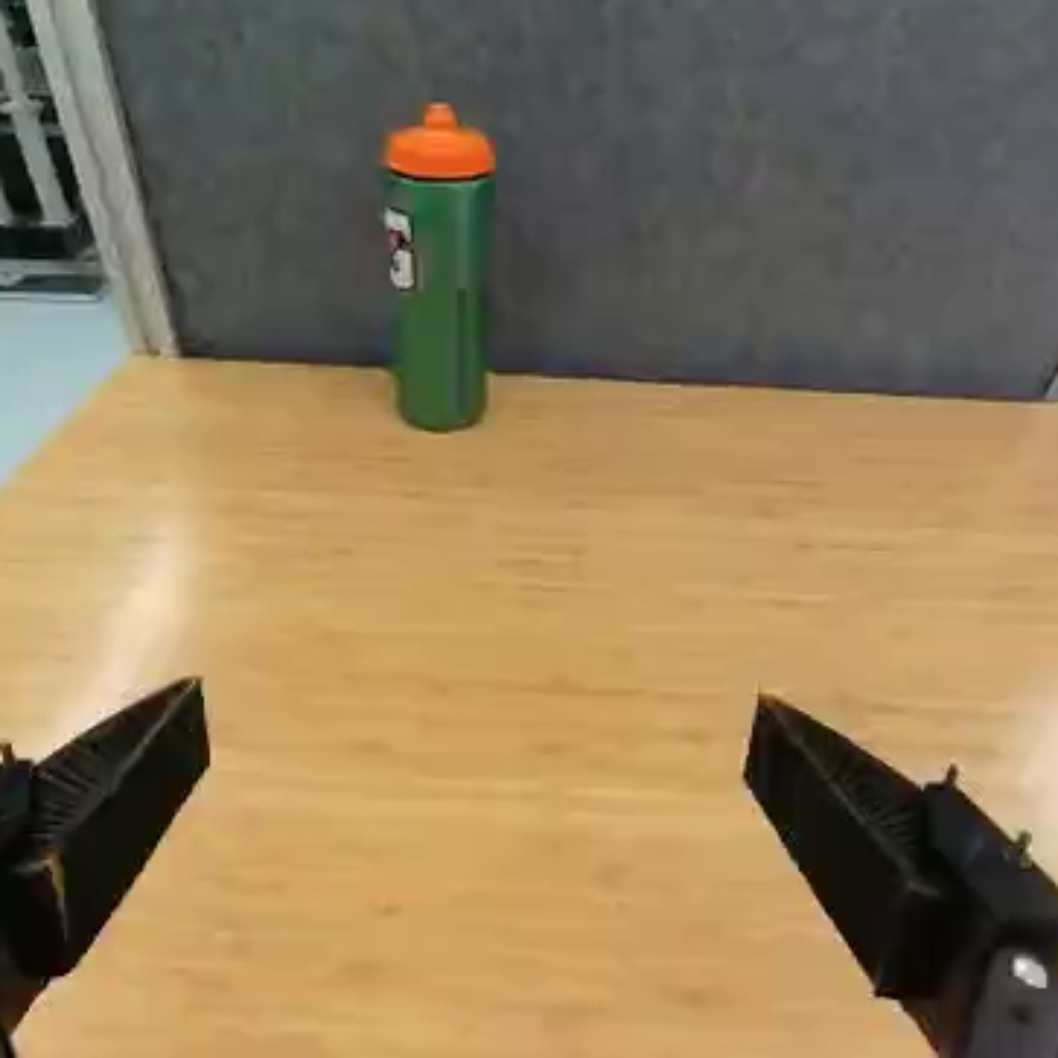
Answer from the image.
Tell me the distance between the camera and the grey partition. (in inches) A rough figure will do. Leave out the unit.

21

If I drew a straight line from the green bottle to the grey partition, how long would it be? (in inches) A rough figure will do. Leave out the unit.

11

Check whether the green bottle measures more than 1 inch from side to side.

yes

What's the z-distance of the green bottle from the camera? (in inches) A rough figure will do. Leave out the unit.

19

